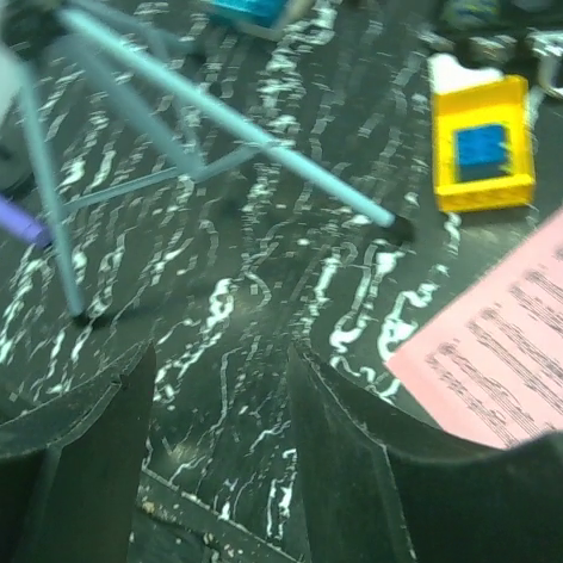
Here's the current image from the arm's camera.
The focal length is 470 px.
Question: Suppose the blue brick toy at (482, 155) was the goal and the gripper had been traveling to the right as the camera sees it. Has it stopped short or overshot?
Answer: stopped short

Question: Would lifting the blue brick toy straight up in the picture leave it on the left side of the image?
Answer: no

